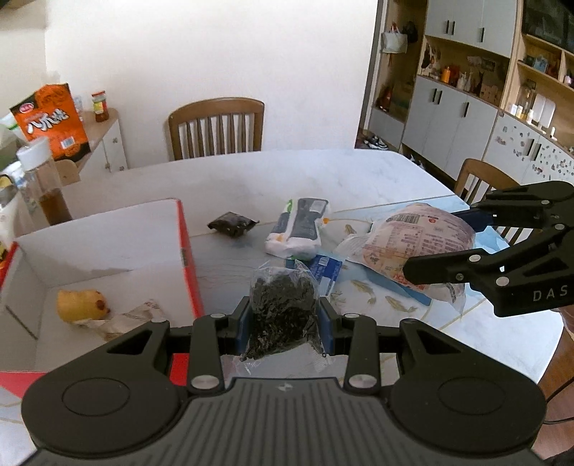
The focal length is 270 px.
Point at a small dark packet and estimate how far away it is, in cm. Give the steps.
Pixel: (231, 224)
Edge pixels: (227, 236), (237, 213)
Size in the image = sqrt((237 - 227)^2 + (236 - 213)^2) = 25 px
Physical size ≈ 4.0 cm
Distance from the camera = focal length * physical size / size in the image = 270 * 4.0 / 25 = 43.2 cm
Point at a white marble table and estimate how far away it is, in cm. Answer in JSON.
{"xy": [251, 179], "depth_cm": 58.6}
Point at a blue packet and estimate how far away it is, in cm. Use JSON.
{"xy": [328, 267], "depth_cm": 38.7}
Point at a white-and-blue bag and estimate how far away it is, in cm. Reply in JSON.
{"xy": [298, 233], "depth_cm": 38.7}
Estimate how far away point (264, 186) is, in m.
0.569
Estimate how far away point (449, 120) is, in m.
1.892
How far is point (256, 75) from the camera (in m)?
1.085
